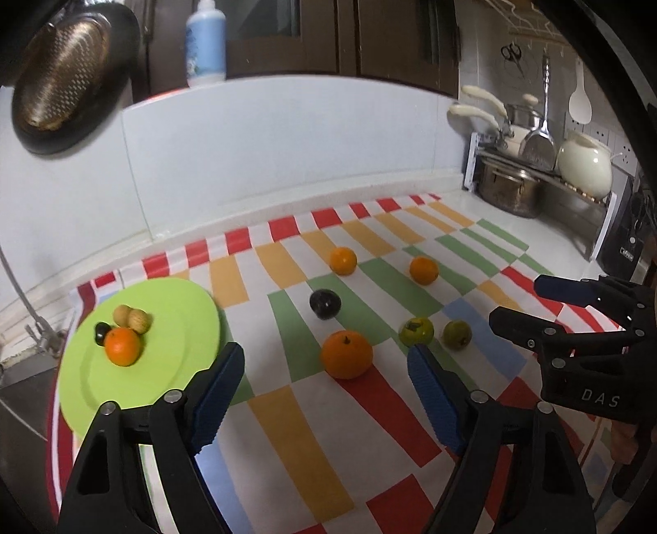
Input: what is distance between the surface at column 298, row 417 and the surface at column 497, row 321
Report lengths in inches.
Output: 5.9 inches
Input: The surface at column 201, row 401 is how far from the surface at column 530, row 244 (inches)?
Output: 21.0 inches
Input: Distance from camera: which is greater, the surface at column 201, row 401 or the surface at column 530, row 244?
Output: the surface at column 530, row 244
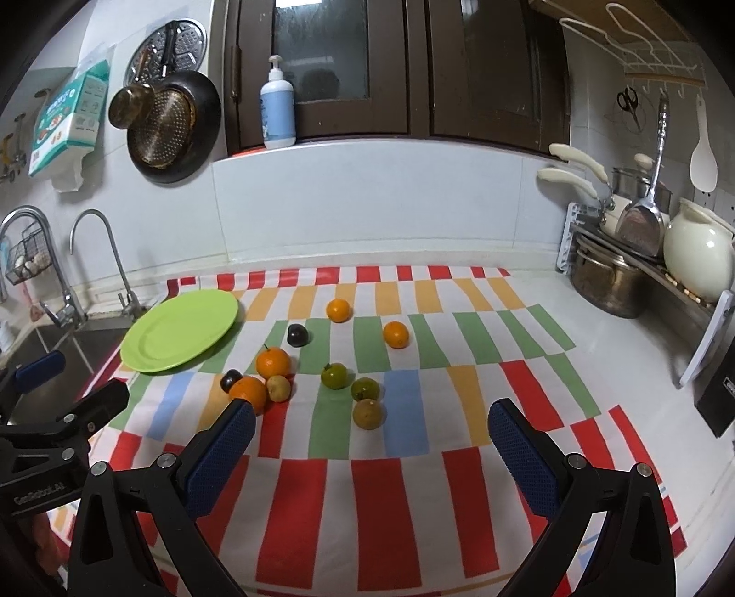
Input: what is distance between the surface at column 483, row 126 and the surface at column 593, row 215
Report lengths in inches.
Output: 12.2 inches
Input: The surface at column 410, row 130 is how far from the surface at column 472, row 513 (inches)?
Output: 23.2 inches
Input: Distance from camera: which is greater, the surface at column 483, row 126 or the surface at column 468, row 361?
Output: the surface at column 483, row 126
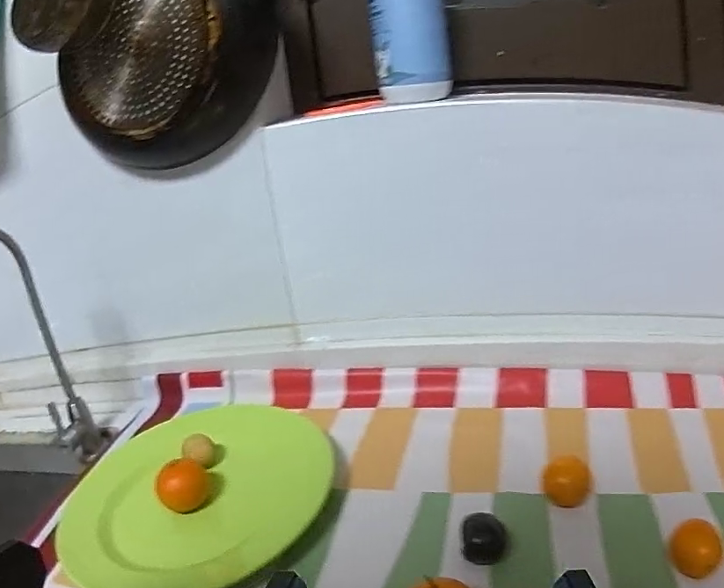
Input: what is distance between the surface at column 536, row 329 and the surface at column 575, row 100
Report lengths in inches.
Output: 7.8 inches
Input: The surface at column 712, row 381 is how far from the surface at column 587, row 373 (inches)?
Output: 4.6 inches
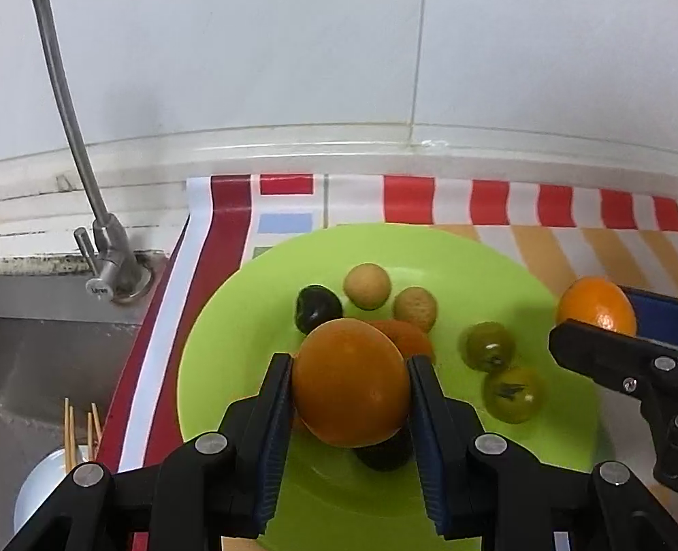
Input: what is distance between the surface at column 610, row 103 and the surface at column 617, row 127
Report lengths in inches.
Output: 1.1 inches
Input: The surface at column 397, row 17 is how far from the surface at column 184, row 512 (inches)?
Output: 11.6 inches
